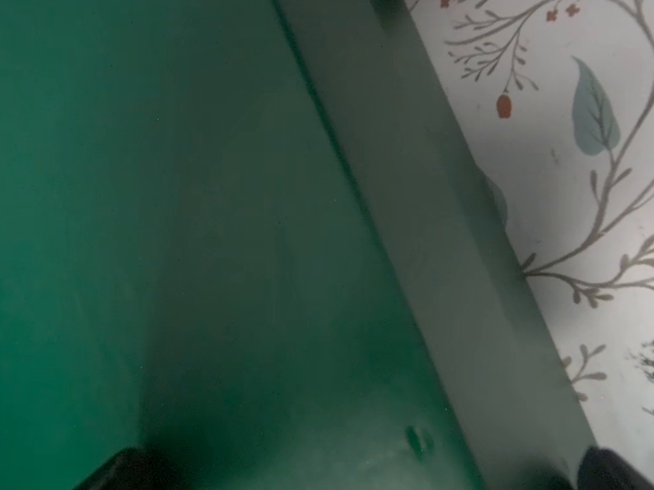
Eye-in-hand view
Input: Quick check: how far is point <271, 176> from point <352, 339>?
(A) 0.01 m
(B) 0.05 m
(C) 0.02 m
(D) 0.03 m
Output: (D)
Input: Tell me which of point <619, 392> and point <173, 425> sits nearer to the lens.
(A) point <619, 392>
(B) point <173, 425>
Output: (B)
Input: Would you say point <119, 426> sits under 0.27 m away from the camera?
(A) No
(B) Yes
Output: (B)
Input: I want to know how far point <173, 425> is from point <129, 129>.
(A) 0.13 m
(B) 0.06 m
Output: (B)
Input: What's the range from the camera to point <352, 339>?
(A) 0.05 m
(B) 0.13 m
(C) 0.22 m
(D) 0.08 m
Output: (D)
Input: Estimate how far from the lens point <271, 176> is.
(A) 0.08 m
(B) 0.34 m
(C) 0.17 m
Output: (A)
